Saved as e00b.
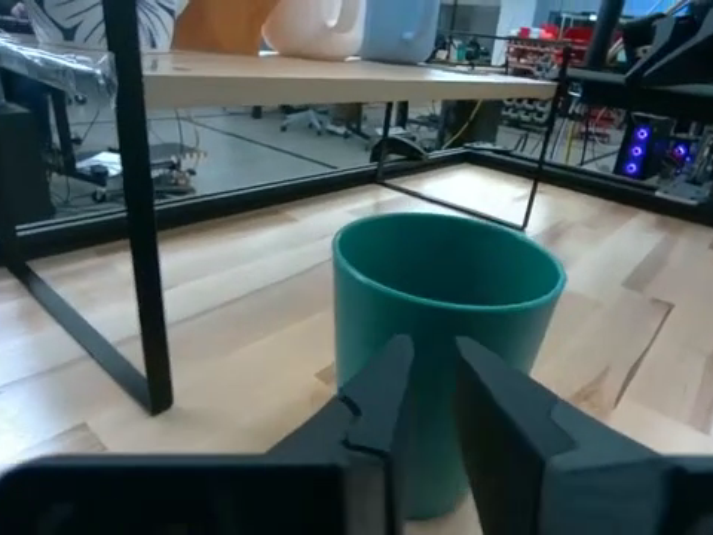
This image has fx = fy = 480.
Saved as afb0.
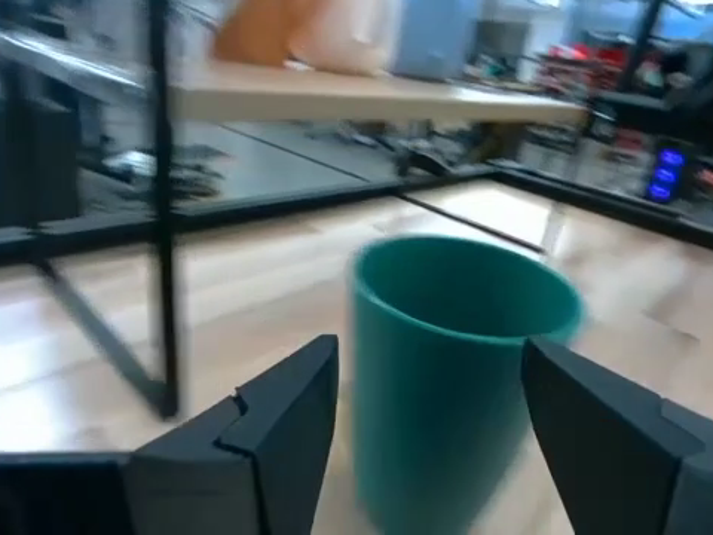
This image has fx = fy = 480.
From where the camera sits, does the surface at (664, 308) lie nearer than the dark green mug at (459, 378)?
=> Nope
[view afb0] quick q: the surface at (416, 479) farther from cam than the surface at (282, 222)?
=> Nope
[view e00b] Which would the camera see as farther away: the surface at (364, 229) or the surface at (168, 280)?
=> The surface at (168, 280)
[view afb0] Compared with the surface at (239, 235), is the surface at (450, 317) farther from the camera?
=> Nope
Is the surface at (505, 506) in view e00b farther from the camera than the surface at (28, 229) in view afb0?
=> Nope
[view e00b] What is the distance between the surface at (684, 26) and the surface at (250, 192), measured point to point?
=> 41.5 cm
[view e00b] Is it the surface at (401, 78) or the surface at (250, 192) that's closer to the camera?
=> The surface at (401, 78)
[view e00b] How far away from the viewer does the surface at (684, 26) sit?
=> 39.0 cm
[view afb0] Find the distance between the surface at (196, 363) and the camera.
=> 26.5 cm
